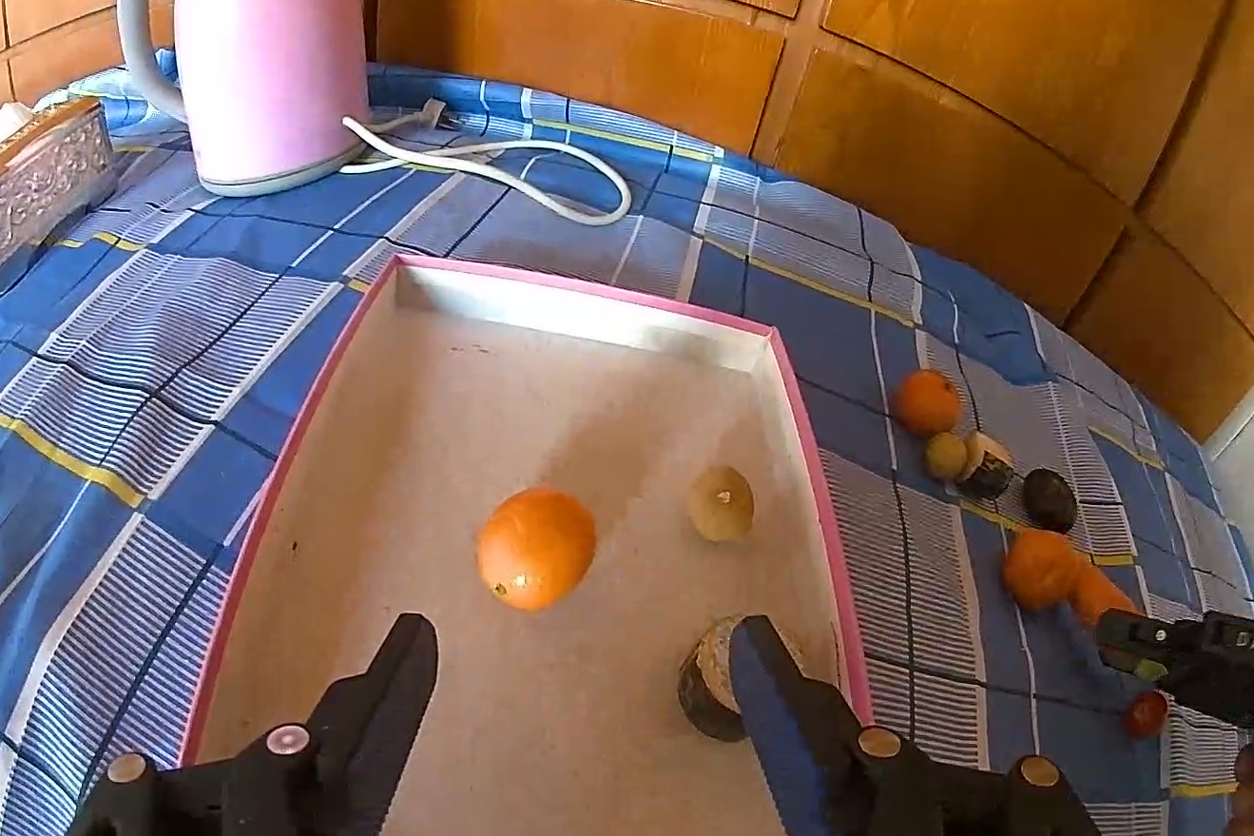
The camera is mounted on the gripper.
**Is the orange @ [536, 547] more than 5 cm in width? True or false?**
False

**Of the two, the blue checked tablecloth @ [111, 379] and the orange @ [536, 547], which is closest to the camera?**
orange

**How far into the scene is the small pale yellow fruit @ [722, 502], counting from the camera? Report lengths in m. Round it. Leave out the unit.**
0.20

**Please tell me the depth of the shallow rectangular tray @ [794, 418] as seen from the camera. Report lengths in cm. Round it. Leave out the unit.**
24

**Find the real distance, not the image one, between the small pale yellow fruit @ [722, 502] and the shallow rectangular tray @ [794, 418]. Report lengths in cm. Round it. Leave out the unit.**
6

